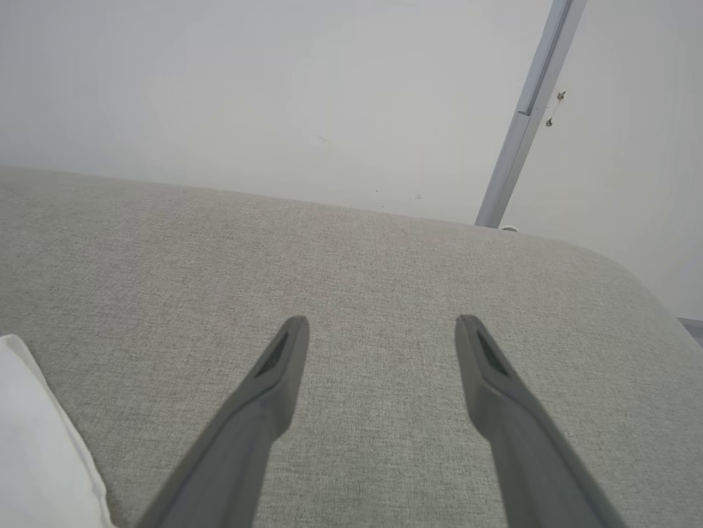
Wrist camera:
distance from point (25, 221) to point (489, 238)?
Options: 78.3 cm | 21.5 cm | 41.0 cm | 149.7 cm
41.0 cm
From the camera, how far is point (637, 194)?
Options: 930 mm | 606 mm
606 mm
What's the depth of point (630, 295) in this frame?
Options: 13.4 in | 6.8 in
13.4 in
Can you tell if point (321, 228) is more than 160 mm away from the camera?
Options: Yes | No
Yes
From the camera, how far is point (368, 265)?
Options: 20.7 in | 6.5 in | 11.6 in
11.6 in
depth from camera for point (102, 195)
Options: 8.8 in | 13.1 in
13.1 in
